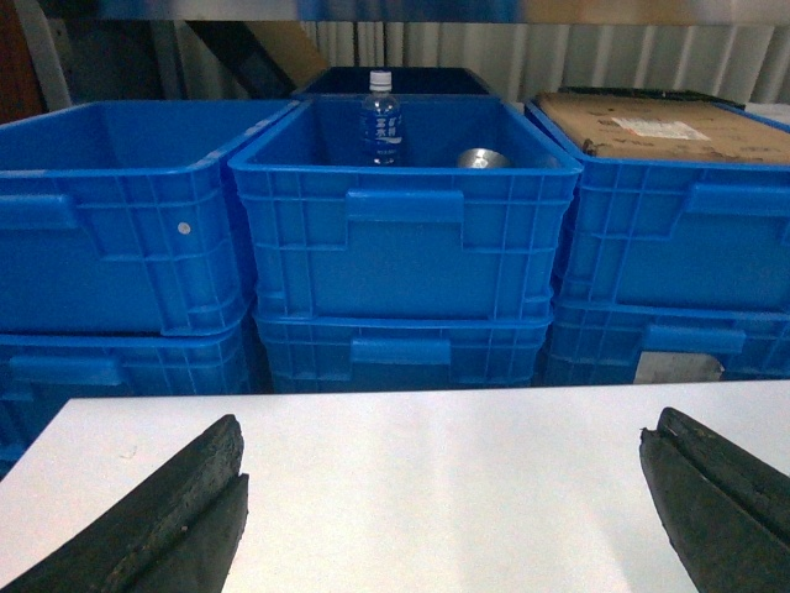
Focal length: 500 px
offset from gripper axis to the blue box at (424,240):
Right: 9 mm, down: 109 mm.
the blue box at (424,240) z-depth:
467 mm.
